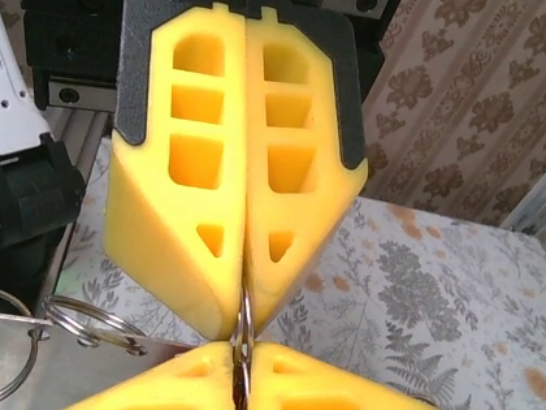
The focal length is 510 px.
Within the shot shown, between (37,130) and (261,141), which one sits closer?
(261,141)

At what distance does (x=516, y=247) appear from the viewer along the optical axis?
818 mm

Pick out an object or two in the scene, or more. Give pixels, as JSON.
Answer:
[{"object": "thin metal keyring", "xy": [242, 324]}]

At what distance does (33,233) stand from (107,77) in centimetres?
28.3

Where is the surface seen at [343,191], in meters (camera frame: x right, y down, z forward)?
(0.014, -0.003, 0.100)

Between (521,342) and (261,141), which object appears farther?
(521,342)

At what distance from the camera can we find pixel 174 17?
0.336 feet

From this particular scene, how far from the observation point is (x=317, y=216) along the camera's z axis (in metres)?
0.097

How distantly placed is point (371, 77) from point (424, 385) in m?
0.474

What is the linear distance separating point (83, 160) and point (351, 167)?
0.566 meters

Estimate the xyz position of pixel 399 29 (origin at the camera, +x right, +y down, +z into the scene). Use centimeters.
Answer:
(16.8, -23.5, 67.7)

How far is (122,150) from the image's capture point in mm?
89

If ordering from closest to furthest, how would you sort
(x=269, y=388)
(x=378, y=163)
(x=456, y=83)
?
(x=269, y=388), (x=456, y=83), (x=378, y=163)

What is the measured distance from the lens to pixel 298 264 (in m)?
0.093

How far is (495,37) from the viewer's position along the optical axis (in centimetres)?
69.8

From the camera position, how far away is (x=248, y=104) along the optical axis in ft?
0.329

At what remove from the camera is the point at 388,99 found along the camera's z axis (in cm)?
74.9

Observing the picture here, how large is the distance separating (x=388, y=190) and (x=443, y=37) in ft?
0.892
